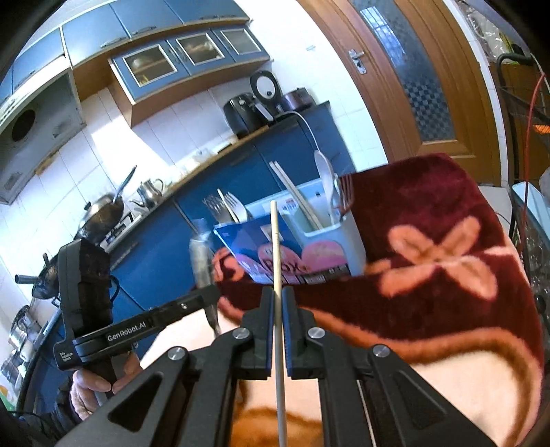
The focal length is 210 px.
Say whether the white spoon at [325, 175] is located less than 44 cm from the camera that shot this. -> yes
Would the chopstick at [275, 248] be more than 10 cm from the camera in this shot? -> yes
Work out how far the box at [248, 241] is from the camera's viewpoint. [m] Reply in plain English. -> The distance from the camera to the box at [248, 241] is 0.270 m.
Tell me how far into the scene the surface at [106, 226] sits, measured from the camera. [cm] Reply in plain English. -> From the lens, the surface at [106, 226] is about 67.3 cm away.
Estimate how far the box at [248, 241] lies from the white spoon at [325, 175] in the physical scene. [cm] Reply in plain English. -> A string stretched from the white spoon at [325, 175] to the box at [248, 241] would measure 12.6 cm.
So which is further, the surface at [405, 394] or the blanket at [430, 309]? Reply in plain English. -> When the surface at [405, 394] and the blanket at [430, 309] are compared by camera distance, the farther is the blanket at [430, 309].
